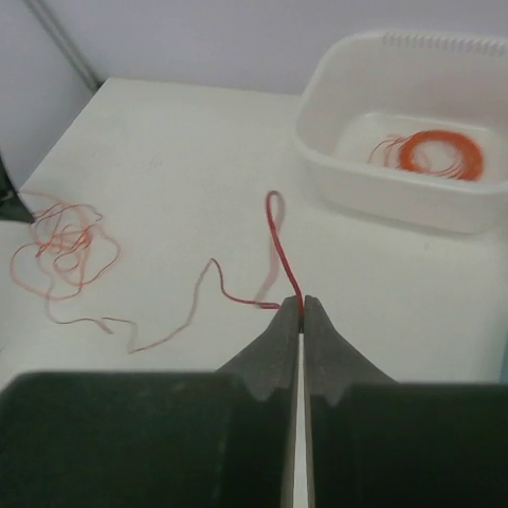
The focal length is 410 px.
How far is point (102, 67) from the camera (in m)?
0.97
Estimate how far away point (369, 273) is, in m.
0.61
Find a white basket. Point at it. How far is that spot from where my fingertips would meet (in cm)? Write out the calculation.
Where the fingertips would meet: pixel (299, 308), depth ≈ 14.9 cm
White basket: pixel (380, 85), depth ≈ 71.5 cm
Ahead = object depth - fingertip depth = 71.5 - 14.9 = 56.6 cm
Right of the fingertips ≈ 13.6 cm
Down from the fingertips ≈ -32.1 cm
Total distance = √(ahead² + right² + down²) = √(56.6² + 13.6² + (-32.1)²) = 66.5 cm
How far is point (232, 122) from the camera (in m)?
0.83
